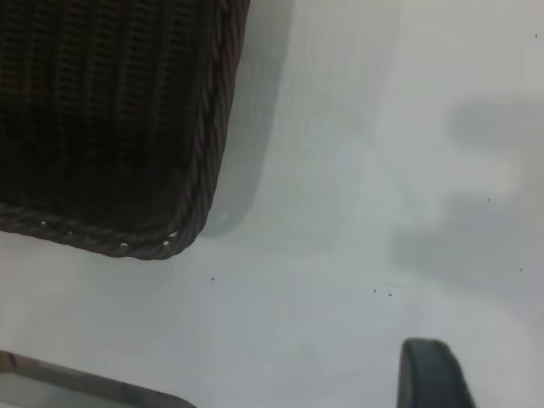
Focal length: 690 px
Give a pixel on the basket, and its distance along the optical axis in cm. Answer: (63, 86), 46.2 centimetres
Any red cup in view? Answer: No.
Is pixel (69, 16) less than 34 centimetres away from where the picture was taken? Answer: No.
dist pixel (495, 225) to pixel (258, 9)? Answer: Around 19.8 centimetres.
